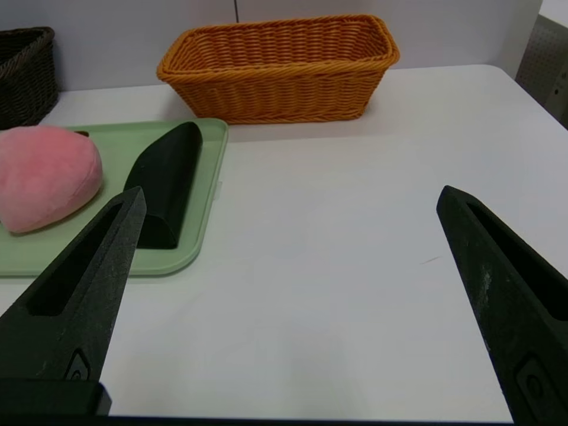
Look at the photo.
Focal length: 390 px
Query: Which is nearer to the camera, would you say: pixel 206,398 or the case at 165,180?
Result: pixel 206,398
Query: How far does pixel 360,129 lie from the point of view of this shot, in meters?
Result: 0.486 meters
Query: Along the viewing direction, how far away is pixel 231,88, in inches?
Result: 18.1 inches
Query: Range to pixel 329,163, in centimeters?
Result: 43.5 centimeters
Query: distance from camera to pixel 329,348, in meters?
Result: 0.266 meters
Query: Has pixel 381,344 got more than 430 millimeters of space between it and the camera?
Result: nope
